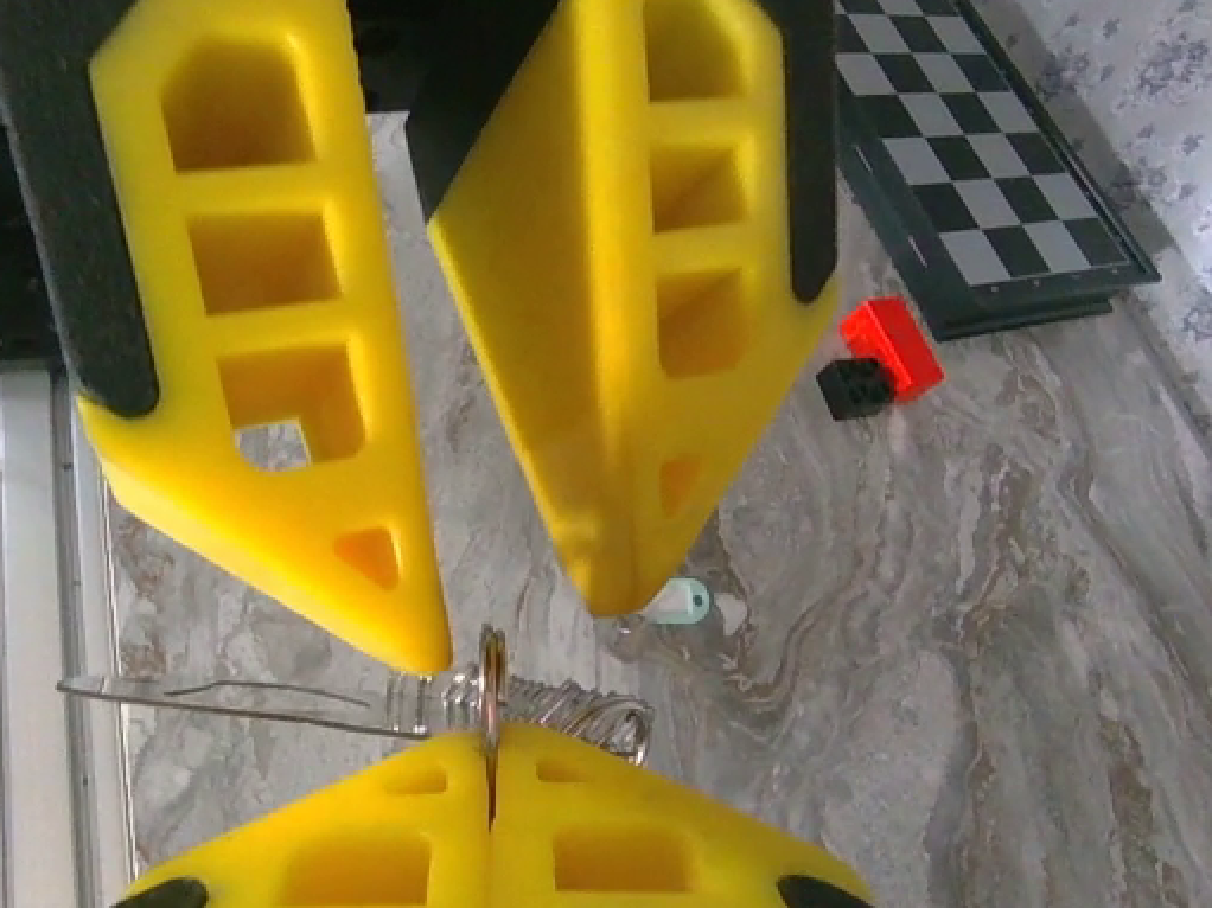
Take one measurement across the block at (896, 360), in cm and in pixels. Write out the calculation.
Actual span ≈ 6.5 cm
Edges: (864, 302), (917, 397)
Span in pixels = √((917 − 864)² + (397 − 302)²) = 109 px
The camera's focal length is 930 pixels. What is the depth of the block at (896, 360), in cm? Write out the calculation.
Depth = focal length × actual span ÷ span in pixels = 930 × 6.5 ÷ 109 = 55.5 cm
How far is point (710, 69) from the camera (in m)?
0.091
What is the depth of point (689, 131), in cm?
8.7
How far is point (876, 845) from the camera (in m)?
0.436
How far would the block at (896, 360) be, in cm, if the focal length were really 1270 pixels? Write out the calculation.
Depth = focal length × actual span ÷ span in pixels = 1270 × 6.5 ÷ 109 = 75.7 cm
